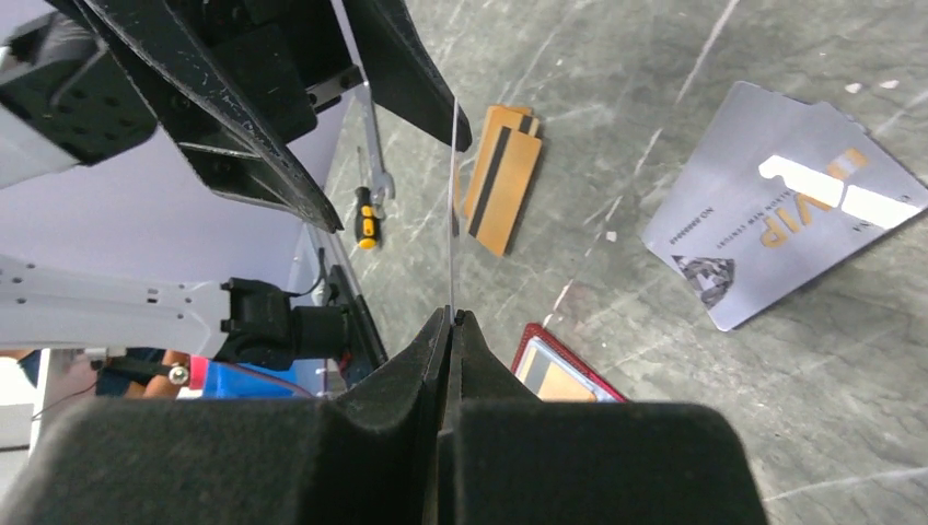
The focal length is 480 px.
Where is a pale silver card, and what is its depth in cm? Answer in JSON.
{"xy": [790, 191], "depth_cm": 18.8}
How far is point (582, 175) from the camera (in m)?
0.29
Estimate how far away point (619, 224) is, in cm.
26.2
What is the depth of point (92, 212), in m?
0.64
